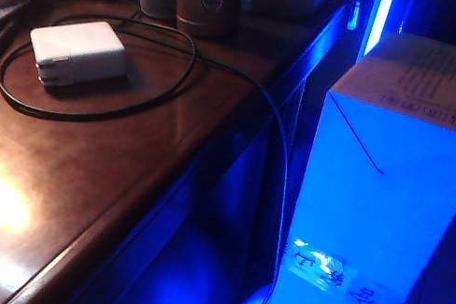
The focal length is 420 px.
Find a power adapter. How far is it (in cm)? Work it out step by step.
Position in the image: (79, 52)
Edges: (35, 59), (125, 49)
Apparent size = sqrt((125 - 35)^2 + (59 - 49)^2) = 91 px
True size ≈ 8.0 cm
Distance from the camera = focal length * true size / apparent size = 420 * 8.0 / 91 = 36.9 cm
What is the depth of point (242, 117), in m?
0.377
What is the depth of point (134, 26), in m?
0.516
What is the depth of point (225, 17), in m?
0.480
